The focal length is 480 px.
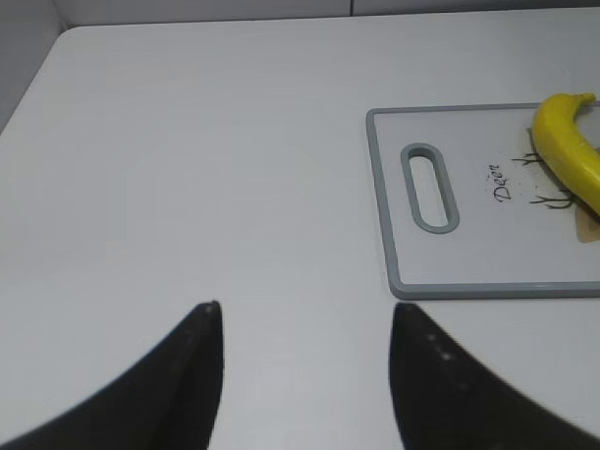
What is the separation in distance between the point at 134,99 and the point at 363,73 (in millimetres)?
269

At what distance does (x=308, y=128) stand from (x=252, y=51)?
6.52 inches

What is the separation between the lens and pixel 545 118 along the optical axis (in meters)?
0.454

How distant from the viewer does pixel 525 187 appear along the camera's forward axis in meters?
0.439

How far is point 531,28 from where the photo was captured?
61.1cm

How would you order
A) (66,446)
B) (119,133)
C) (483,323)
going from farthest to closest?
(119,133) → (483,323) → (66,446)

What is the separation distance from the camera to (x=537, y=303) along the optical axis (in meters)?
0.377

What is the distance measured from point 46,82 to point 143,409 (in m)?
0.613

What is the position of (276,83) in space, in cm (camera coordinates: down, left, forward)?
(-16.7, 2.8, 56.2)

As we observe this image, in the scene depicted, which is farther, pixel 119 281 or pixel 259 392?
pixel 119 281

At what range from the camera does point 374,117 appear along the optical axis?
1.668ft

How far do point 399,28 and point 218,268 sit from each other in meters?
0.418

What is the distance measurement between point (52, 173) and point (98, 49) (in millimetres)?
224

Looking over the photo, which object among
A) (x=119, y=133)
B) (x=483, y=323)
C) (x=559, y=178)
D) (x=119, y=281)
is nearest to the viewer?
(x=483, y=323)

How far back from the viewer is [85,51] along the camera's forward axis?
0.619 metres

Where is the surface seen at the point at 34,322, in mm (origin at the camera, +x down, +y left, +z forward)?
(76, 207, 381)

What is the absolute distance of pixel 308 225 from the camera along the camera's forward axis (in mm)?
429

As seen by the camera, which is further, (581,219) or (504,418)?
(581,219)

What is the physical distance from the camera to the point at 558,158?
1.407 ft

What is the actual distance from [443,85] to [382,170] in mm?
158

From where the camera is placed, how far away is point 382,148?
47.9 centimetres

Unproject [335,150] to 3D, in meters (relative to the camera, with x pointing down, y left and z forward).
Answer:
(-0.075, -0.036, 0.487)

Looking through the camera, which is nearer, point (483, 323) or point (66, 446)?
point (66, 446)
